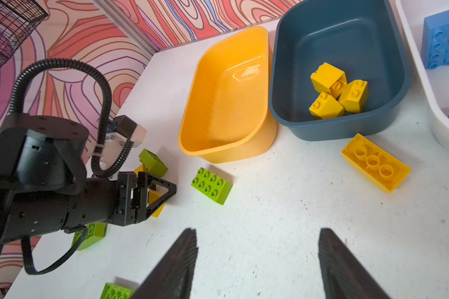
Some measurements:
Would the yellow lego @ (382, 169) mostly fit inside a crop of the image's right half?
Yes
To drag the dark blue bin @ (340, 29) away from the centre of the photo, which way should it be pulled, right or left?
Right
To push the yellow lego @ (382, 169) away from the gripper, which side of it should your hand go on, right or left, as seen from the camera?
Left
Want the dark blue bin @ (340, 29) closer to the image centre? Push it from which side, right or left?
Right
